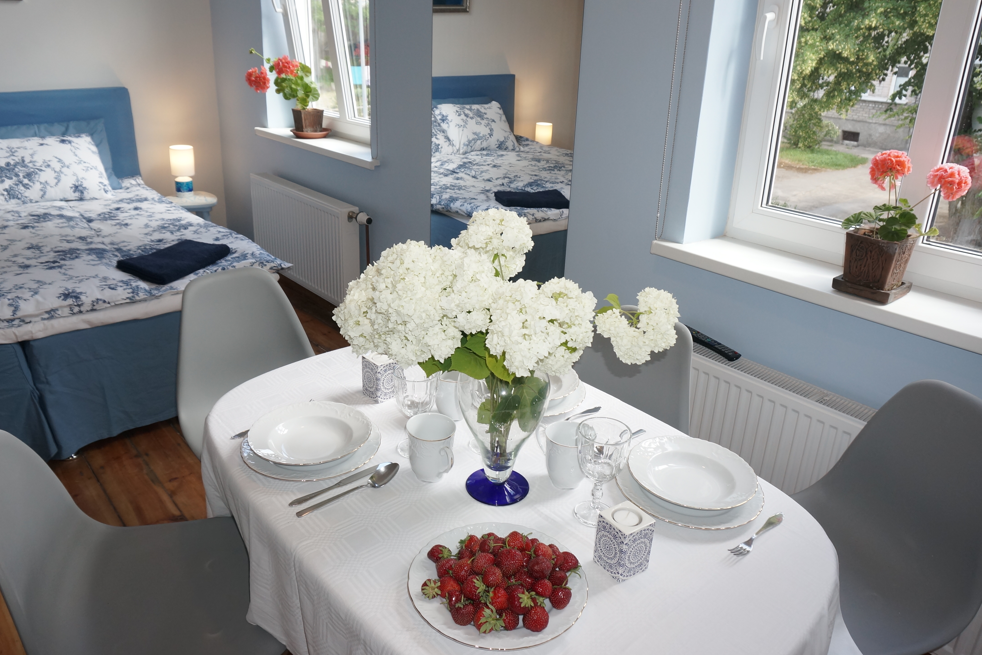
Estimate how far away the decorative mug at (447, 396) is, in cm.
151.8
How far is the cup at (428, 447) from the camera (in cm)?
129.8
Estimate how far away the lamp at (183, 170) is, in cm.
443.6
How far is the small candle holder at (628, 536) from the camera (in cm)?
107.5
